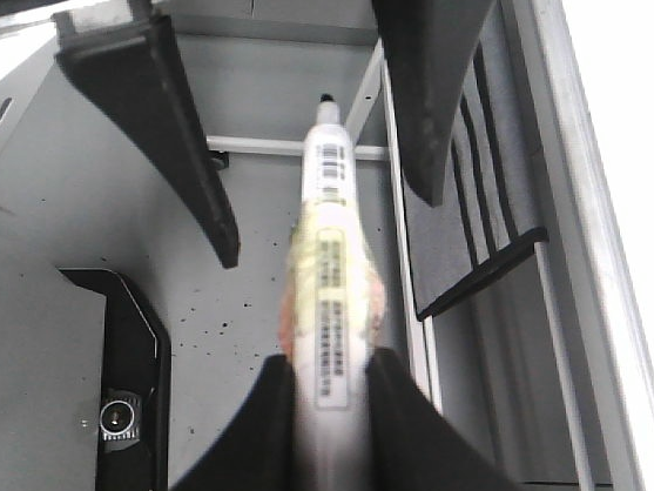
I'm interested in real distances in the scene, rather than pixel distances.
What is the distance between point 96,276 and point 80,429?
0.266 metres

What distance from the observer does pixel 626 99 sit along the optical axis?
1.157 feet

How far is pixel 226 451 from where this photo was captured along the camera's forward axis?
80 mm

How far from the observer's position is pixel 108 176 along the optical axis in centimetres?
118.7

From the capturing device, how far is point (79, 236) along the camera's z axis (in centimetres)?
113.1

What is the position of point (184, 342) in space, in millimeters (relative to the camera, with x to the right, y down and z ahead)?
(-266, 181, 1083)

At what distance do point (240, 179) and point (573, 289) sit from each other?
0.919 metres

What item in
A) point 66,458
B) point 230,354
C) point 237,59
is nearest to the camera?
point 66,458

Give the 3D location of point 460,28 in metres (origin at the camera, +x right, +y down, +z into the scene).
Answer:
(0.032, -0.053, 0.140)

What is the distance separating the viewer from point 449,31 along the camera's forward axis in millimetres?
139

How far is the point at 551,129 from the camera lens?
403 millimetres

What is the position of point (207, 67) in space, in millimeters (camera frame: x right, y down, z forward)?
(-275, -409, 1326)

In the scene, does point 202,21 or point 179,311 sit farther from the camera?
point 202,21

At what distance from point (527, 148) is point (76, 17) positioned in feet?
1.409

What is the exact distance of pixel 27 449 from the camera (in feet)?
2.153

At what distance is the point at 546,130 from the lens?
416mm

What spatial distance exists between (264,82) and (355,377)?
130.5 cm

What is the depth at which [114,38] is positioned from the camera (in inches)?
4.79

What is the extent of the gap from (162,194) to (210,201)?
109.0 centimetres

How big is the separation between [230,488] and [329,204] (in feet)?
0.243

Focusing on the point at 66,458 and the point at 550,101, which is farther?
the point at 66,458

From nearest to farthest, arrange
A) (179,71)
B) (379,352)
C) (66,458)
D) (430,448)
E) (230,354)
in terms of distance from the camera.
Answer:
(430,448) → (379,352) → (179,71) → (66,458) → (230,354)

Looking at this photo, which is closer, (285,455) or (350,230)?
(285,455)
